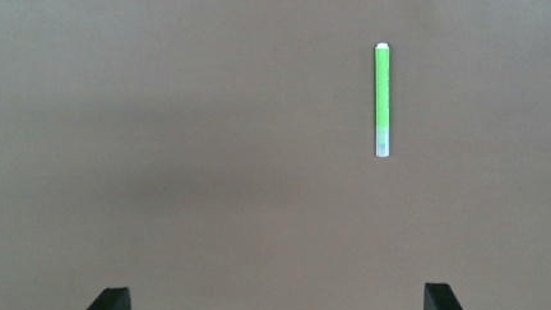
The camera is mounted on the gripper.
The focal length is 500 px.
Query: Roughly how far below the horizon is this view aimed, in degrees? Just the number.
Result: 74
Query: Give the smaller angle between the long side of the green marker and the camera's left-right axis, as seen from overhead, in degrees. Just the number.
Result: 88
